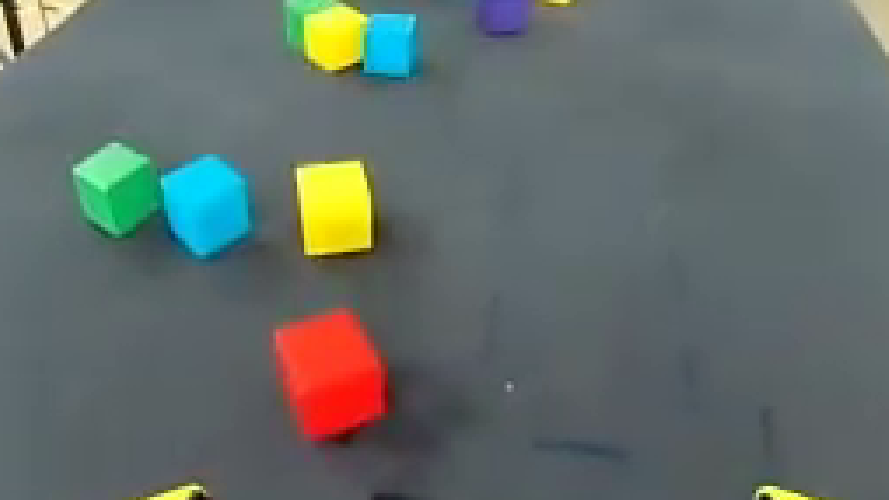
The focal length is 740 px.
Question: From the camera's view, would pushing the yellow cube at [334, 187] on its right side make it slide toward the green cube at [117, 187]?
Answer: yes

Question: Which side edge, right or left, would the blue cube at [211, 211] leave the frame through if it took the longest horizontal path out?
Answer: right

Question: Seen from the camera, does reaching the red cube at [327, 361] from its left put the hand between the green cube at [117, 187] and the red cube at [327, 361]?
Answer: yes

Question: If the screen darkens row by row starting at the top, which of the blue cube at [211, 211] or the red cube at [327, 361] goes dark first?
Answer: the blue cube

